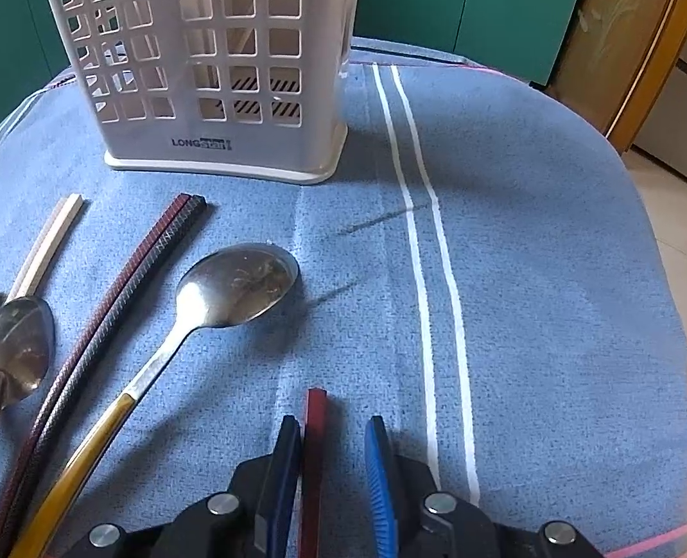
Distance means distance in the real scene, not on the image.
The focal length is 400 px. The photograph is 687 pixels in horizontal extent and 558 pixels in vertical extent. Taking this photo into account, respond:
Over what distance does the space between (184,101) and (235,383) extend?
12.9cm

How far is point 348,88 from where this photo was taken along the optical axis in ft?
0.819

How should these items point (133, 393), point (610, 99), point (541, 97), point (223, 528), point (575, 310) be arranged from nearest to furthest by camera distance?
point (223, 528) → point (133, 393) → point (575, 310) → point (541, 97) → point (610, 99)

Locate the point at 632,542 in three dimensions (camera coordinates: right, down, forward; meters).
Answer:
(0.119, 0.100, 0.100)

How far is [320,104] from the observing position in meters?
0.160

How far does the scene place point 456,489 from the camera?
11.5 centimetres

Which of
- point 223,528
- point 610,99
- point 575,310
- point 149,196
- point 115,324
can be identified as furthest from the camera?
point 610,99

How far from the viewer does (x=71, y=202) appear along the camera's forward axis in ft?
0.581

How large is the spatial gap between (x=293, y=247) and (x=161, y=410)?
0.086m

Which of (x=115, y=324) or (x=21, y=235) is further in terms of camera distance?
(x=21, y=235)

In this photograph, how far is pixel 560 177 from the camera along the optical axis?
0.217 meters

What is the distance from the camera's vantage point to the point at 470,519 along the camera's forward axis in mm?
68

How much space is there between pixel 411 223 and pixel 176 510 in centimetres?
15.3

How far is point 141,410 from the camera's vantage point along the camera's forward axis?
0.406 feet

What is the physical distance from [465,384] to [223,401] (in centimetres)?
8.8

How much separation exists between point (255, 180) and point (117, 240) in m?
0.074

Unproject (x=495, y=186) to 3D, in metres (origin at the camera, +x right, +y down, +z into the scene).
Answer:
(0.084, -0.053, 0.204)

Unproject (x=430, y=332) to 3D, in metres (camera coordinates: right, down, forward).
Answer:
(0.034, 0.020, 0.150)

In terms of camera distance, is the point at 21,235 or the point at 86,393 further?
the point at 21,235

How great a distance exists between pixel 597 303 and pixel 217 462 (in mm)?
182

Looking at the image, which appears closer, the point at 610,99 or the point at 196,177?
the point at 196,177

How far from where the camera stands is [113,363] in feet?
0.436

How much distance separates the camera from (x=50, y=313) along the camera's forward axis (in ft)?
0.470
